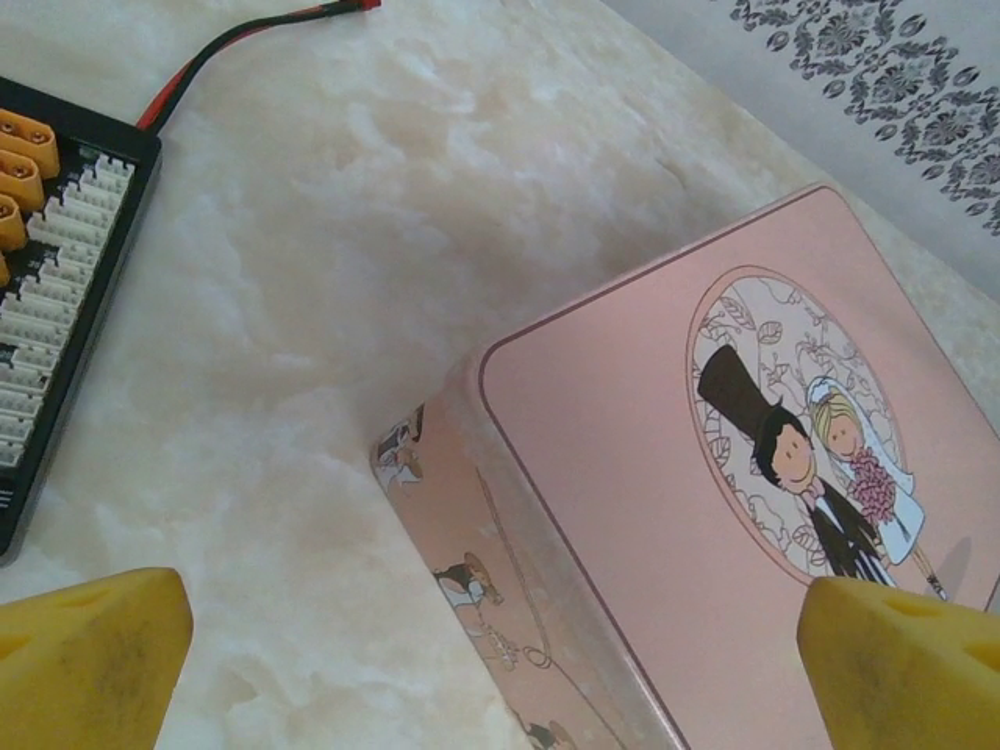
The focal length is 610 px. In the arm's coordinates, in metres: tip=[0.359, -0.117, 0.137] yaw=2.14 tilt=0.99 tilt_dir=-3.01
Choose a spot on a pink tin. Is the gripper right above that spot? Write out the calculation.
Pink tin: pixel (622, 491)
Spot straight below the gripper: (287, 620)
Gap right in the image ≈ 0.063 m
Gap up in the image ≈ 0.032 m
Image right, in the arm's axes = (cos(yaw), sin(yaw)) = (cos(2.14), sin(2.14)) = (-0.539, 0.842)
Image up, in the arm's axes = (-sin(yaw), cos(yaw)) = (-0.842, -0.539)
Move = gap right × image right + gap up × image up = 0.063 × (-0.539, 0.842) + 0.032 × (-0.842, -0.539) = (-0.061, 0.036) m
Goal = tip + move = (0.359, -0.117) + (-0.061, 0.036) = (0.298, -0.081) m
Length of the move = √((-0.061)² + 0.036²) = 0.071 m
Lined up (within 0.02 m)? 0.071 ≥ 0.02, so no
